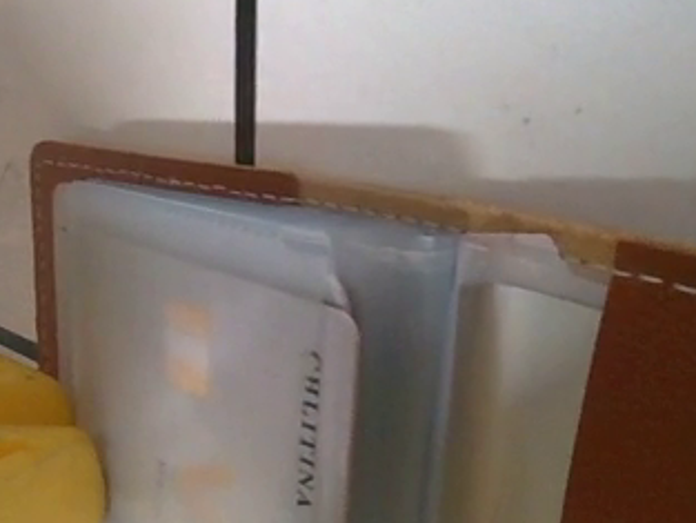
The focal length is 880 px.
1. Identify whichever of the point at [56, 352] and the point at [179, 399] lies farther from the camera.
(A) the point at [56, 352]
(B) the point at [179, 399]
A
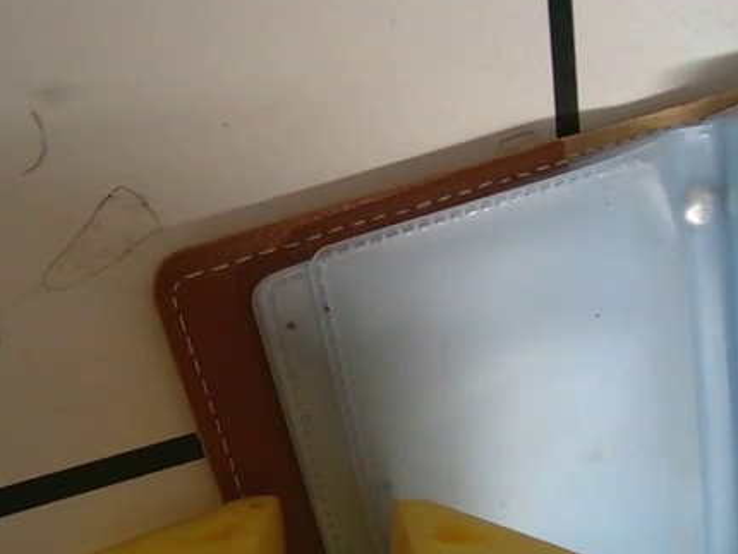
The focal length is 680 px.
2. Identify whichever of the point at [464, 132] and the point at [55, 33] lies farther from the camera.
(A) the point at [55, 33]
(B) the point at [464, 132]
B
